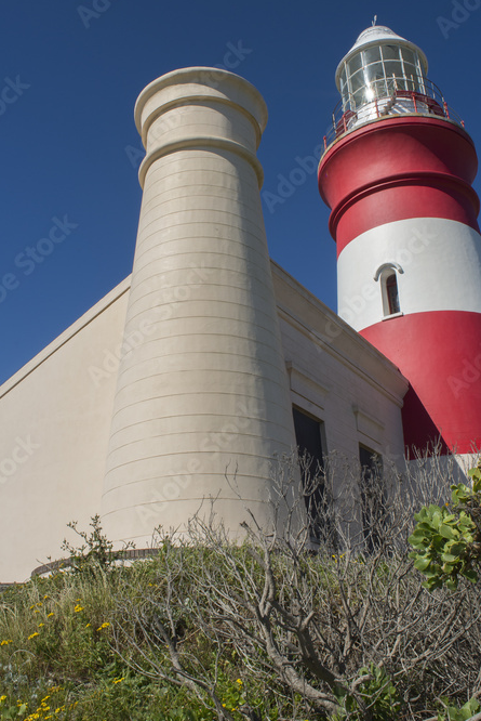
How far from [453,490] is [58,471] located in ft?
24.5

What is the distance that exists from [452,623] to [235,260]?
18.8ft

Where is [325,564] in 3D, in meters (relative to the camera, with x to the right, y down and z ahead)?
(0.58, 1.38, 4.74)

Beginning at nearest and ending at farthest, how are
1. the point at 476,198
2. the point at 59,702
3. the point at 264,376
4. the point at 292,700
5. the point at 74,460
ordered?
the point at 292,700 → the point at 59,702 → the point at 264,376 → the point at 74,460 → the point at 476,198

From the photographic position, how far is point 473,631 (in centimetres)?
383

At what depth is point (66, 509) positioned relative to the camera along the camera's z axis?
932cm

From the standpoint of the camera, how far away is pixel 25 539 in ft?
32.5

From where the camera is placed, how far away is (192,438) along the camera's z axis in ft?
24.1

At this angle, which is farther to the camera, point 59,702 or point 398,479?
point 398,479

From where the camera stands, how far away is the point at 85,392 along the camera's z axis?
997 centimetres

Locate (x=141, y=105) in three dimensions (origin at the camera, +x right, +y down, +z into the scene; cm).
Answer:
(-146, -373, 986)

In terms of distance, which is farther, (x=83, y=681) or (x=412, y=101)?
(x=412, y=101)

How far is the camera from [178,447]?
731cm

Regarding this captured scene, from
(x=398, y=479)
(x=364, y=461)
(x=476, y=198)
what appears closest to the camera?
(x=398, y=479)

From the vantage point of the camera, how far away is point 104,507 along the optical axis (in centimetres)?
759

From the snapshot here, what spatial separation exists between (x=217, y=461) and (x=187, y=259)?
2.61m

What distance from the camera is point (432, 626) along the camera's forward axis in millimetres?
3720

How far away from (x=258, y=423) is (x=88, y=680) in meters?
3.43

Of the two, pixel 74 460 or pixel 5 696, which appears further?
pixel 74 460

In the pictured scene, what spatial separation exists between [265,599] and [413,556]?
734 mm

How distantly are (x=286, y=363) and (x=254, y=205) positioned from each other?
243 centimetres

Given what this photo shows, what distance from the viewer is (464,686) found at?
361 centimetres

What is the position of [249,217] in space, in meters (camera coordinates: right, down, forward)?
(0.12, -1.93, 9.12)
